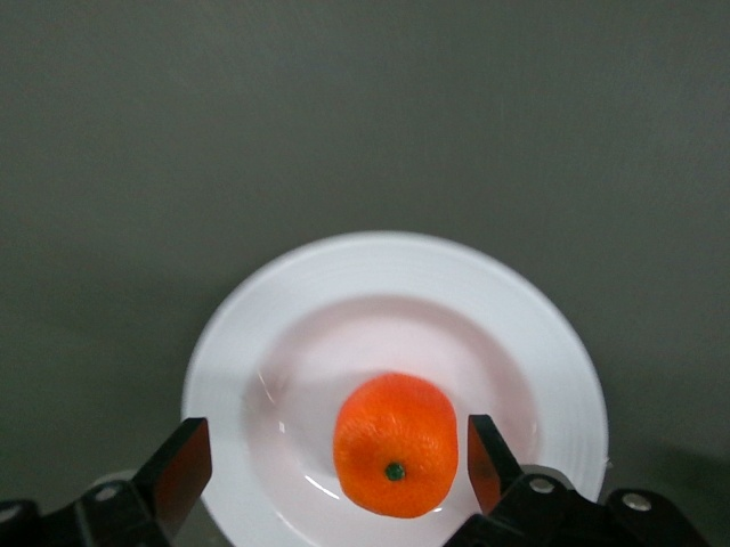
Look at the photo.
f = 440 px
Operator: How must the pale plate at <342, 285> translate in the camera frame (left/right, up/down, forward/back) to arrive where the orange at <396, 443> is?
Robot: 2.7cm to the right, then 7.5cm down, then 3.2cm back.
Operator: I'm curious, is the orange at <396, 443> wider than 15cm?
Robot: Nope.
